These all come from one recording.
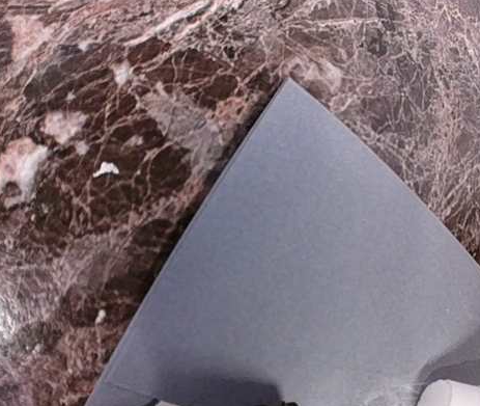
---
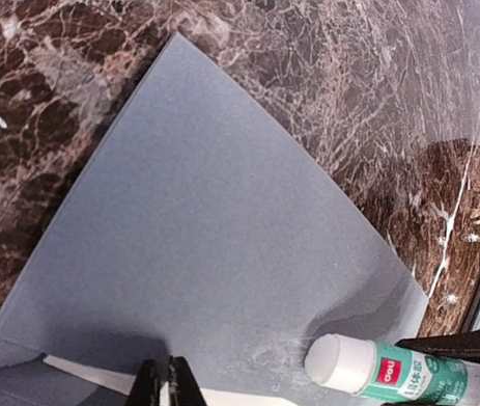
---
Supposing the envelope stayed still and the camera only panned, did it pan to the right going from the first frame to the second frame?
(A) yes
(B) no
(A)
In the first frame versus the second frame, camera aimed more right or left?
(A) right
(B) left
(B)
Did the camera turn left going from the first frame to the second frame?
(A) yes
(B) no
(B)
